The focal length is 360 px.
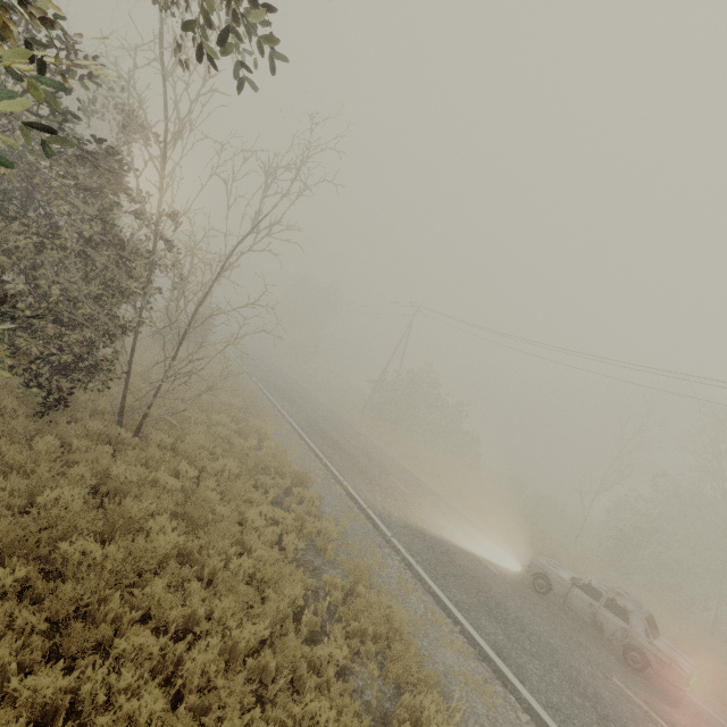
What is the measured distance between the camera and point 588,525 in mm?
26141

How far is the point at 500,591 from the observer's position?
10.5 meters

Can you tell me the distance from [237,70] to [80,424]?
8.99 meters

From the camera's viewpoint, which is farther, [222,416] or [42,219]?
[222,416]

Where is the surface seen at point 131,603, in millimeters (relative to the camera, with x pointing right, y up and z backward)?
(-3323, -3436, -5199)

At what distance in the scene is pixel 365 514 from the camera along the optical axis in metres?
11.9

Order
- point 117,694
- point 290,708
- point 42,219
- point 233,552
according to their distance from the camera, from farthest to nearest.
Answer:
point 42,219 > point 233,552 > point 290,708 > point 117,694

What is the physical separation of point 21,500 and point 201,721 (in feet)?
15.0

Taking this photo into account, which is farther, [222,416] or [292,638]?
[222,416]

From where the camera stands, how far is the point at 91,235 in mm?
8109

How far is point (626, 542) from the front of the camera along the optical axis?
19453mm

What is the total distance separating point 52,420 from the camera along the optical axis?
28.2ft

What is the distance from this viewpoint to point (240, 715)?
179 inches

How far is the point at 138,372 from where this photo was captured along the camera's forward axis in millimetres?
15773

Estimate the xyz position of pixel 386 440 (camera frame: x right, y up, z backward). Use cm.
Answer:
(179, -589, -2791)

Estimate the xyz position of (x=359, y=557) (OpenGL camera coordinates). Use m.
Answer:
(-0.10, -4.93, -9.25)

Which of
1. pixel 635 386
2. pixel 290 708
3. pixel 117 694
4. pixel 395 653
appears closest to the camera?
pixel 117 694

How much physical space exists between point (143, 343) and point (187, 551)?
641 inches

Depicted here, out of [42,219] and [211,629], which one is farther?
[42,219]

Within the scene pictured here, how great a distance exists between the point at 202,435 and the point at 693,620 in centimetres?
2494

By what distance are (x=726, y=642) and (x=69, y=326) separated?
90.8ft
